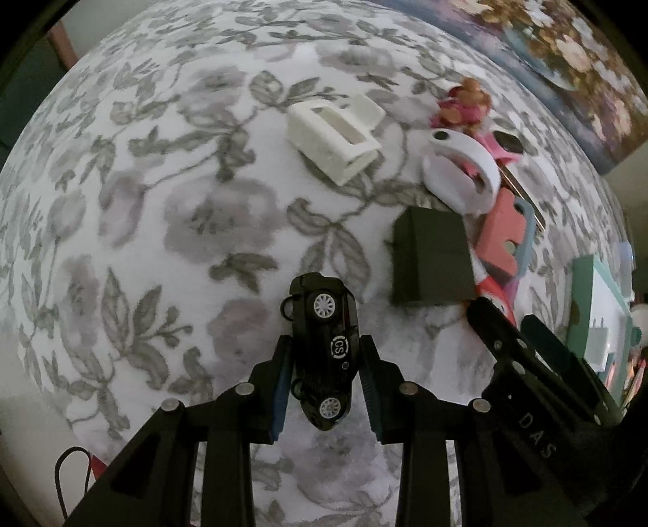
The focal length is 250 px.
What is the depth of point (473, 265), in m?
0.135
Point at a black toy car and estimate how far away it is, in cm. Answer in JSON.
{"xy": [325, 317], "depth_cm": 10.1}
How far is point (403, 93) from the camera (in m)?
0.168
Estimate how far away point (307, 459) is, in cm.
12.3
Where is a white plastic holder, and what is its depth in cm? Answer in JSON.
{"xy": [336, 138], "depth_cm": 11.9}
